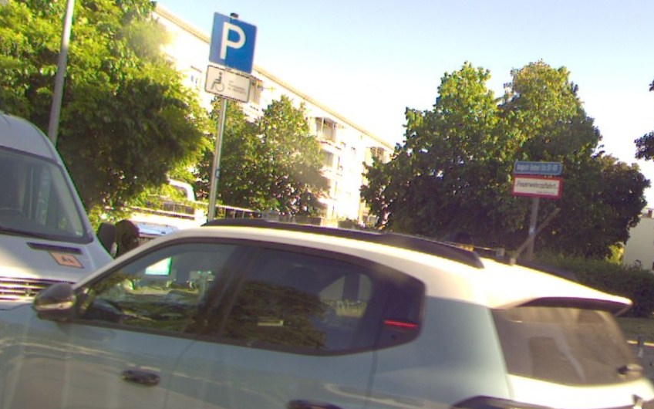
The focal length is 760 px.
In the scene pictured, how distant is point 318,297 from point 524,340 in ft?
3.48

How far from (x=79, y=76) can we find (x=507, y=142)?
62.0 ft

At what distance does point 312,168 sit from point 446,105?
11506 mm

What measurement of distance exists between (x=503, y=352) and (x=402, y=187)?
3193cm

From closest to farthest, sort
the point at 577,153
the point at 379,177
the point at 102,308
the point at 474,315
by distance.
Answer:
1. the point at 474,315
2. the point at 102,308
3. the point at 577,153
4. the point at 379,177

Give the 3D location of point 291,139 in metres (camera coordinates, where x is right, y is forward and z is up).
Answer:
(-1.83, 44.55, 3.47)

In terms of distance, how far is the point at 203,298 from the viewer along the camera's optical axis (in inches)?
123

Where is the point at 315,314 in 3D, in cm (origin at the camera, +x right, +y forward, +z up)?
(-4, 323, -44)

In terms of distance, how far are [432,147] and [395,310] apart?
3202 cm

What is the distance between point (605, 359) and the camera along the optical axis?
264cm

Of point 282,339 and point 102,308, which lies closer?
point 282,339

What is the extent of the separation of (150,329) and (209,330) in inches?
15.6

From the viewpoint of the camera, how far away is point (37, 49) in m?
16.1

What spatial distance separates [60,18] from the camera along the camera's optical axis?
1542cm

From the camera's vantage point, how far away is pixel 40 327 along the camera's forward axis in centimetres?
374

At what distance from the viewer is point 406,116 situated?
35540 mm

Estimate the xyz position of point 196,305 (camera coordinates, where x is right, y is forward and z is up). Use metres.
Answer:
(-0.50, 3.13, -0.39)

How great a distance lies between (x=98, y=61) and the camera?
15.5 metres

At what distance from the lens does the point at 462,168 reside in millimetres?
33210

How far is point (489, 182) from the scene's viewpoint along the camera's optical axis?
36.5m

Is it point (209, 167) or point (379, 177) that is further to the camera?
point (209, 167)

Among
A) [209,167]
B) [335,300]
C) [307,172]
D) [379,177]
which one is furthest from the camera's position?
[209,167]

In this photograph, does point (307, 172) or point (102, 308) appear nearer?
point (102, 308)
